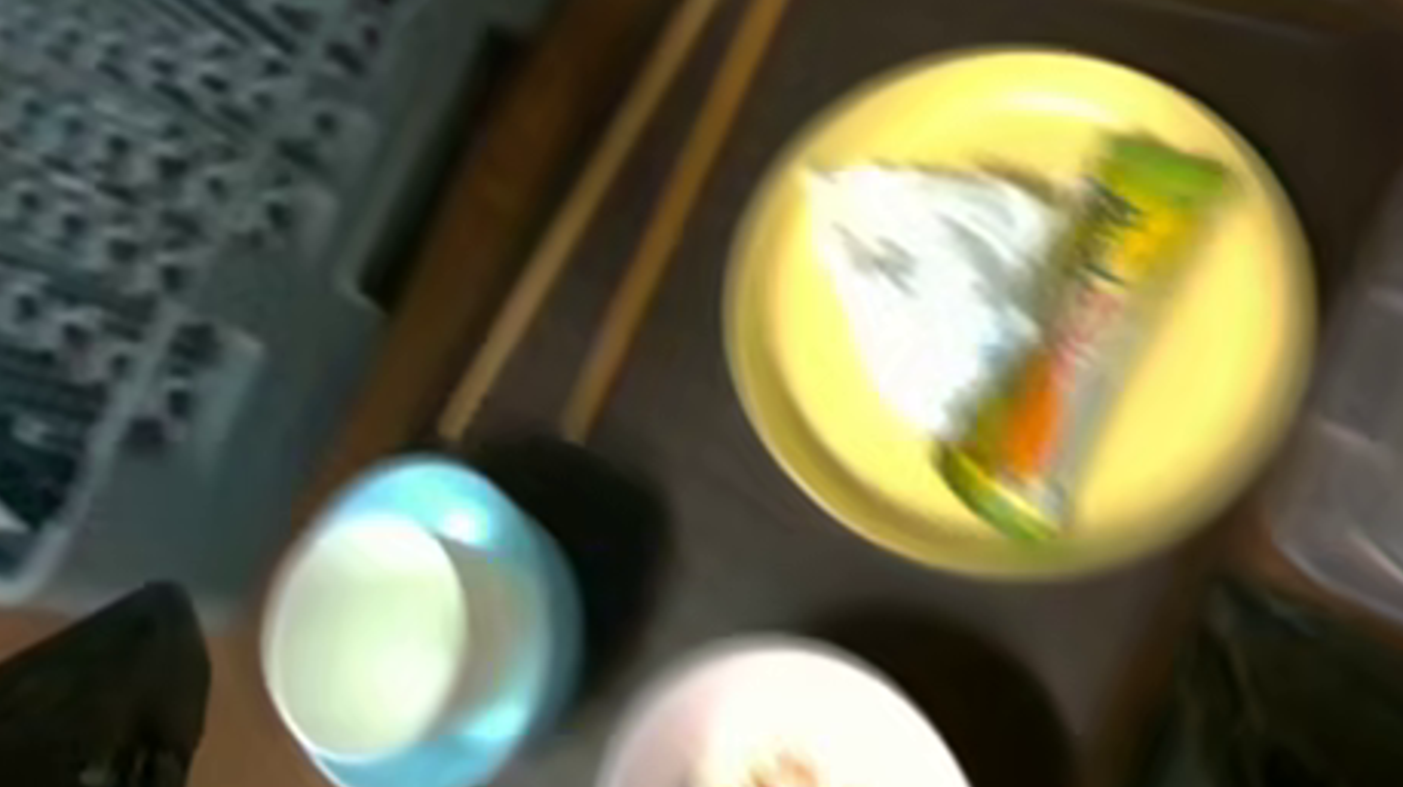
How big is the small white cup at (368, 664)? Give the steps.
Actual size ≈ 7.5 cm
Edge pixels: (319, 751), (442, 539)
Size in the image = √((442 − 319)² + (751 − 539)²) = 245 px
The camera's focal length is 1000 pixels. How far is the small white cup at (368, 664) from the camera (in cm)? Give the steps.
Depth = focal length × actual size ÷ size in the image = 1000 × 7.5 ÷ 245 = 30.6 cm
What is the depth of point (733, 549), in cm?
36.3
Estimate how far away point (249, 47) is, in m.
0.557
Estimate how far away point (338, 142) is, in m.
0.424
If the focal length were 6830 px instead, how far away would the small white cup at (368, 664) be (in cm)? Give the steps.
Depth = focal length × actual size ÷ size in the image = 6830 × 7.5 ÷ 245 = 209.1 cm
